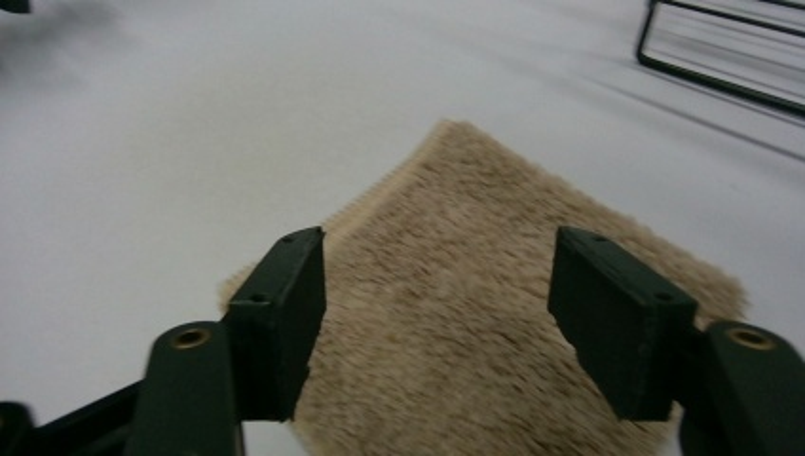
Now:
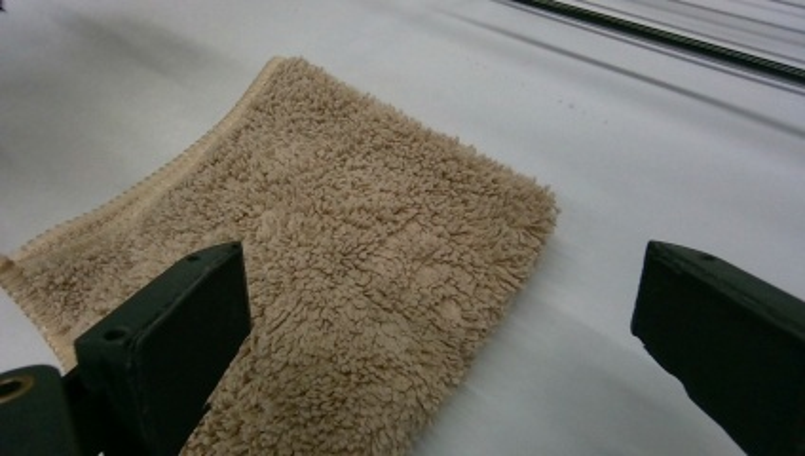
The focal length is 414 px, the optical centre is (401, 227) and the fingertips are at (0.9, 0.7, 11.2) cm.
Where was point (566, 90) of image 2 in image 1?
[729, 170]
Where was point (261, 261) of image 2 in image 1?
[446, 320]
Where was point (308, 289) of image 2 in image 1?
[495, 354]
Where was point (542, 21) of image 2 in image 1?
[692, 94]
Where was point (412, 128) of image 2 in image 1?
[585, 202]
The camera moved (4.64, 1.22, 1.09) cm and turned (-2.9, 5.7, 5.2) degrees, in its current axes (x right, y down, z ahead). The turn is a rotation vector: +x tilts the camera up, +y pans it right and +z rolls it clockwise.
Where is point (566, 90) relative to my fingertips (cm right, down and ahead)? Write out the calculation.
Match in image 1: (729, 170)
Lens distortion: small
Corrected for the turn = (729, 170) rotated by (2.9, -5.7, -5.2) degrees = (663, 127)
Disparity in x = 663 - 566 = 97 px
Pixels from centre = 663 - 401 = 262 px
Depth = (focal length · move right - pixels from centre · move ahead) / disparity = (414 · 4.64 - 262 · 1.09) / 97 = (1920.96 - 285.58) / 97 = 1635.38 / 97 = 16.9 cm
Right of the camera = (x - centre x) · depth / focal length = (566 - 401) · 16.9 / 414 = 6.7 cm
Down from the camera = (y - centre y) · depth / focal length = (90 - 227) · 16.9 / 414 = -5.6 cm
From the fingertips = (right, down, depth) - fingertips = (6.7, -5.6, 16.9) - (0.9, 0.7, 11.2) = (5.8, -6.3, 5.7) cm
Between the fingers? no
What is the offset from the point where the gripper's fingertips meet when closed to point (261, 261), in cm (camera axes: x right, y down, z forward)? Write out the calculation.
Match in image 1: (446, 320)
Lens distortion: small
Corrected for the turn = (446, 320) rotated by (2.9, -5.7, -5.2) degrees = (412, 295)
Disparity in x = 412 - 261 = 151 px
Pixels from centre = 412 - 401 = 11 px
Depth = (focal length · move right - pixels from centre · move ahead) / disparity = (414 · 4.64 - 11 · 1.09) / 151 = (1920.96 - 11.99) / 151 = 1908.97 / 151 = 12.6 cm
Right of the camera = (x - centre x) · depth / focal length = (261 - 401) · 12.6 / 414 = -4.3 cm
Down from the camera = (y - centre y) · depth / focal length = (261 - 227) · 12.6 / 414 = 1.0 cm
From the fingertips = (right, down, depth) - fingertips = (-4.3, 1.0, 12.6) - (0.9, 0.7, 11.2) = (-5.2, 0.3, 1.4) cm
Between the fingers? no
